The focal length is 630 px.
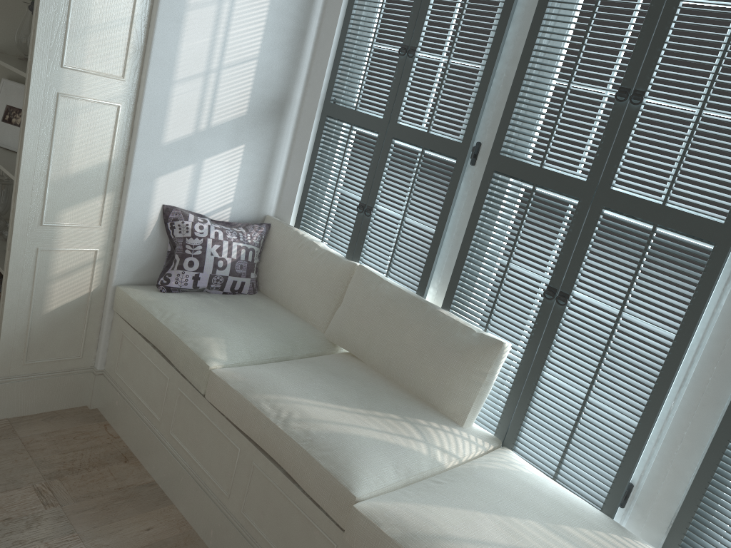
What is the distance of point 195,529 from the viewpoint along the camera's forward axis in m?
2.33

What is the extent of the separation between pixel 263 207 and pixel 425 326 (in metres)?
1.17

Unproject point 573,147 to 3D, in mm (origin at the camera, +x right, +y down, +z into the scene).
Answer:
(687, -418, 2089)

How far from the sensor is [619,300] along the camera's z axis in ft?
6.55

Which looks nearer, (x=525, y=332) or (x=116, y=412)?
(x=525, y=332)

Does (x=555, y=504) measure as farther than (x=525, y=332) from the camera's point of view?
No

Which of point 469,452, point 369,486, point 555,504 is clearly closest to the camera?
point 369,486

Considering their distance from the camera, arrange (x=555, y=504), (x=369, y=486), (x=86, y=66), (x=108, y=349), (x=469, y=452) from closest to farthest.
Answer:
1. (x=369, y=486)
2. (x=555, y=504)
3. (x=469, y=452)
4. (x=86, y=66)
5. (x=108, y=349)

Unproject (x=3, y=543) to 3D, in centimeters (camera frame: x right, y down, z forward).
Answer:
(-117, 87, 205)

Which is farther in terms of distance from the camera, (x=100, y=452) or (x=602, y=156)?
(x=100, y=452)

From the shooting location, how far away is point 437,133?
101 inches

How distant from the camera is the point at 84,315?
8.98 feet

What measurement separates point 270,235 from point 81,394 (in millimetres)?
1125

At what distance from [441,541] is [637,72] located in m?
1.49

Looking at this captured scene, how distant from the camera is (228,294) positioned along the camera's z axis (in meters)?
2.89

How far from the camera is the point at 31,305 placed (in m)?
2.55

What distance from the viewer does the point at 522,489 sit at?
196 cm

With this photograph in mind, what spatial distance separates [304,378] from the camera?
2289mm

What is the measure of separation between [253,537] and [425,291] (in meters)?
1.10

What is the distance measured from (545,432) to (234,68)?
76.6 inches

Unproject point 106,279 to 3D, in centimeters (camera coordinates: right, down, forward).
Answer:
(-112, 2, 274)

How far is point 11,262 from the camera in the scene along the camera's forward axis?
2.44 meters

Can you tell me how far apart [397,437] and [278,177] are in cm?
157
